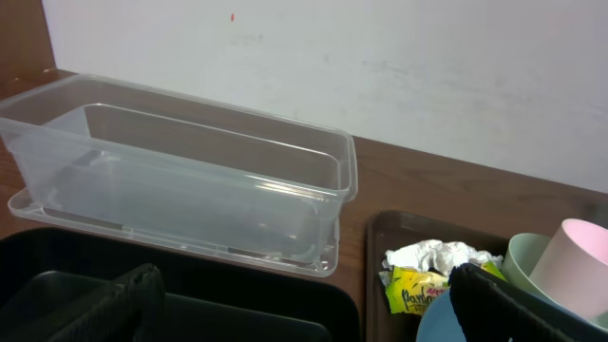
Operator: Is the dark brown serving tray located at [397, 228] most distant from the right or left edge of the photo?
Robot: Left
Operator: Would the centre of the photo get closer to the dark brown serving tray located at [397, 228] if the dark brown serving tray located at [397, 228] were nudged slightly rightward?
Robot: No
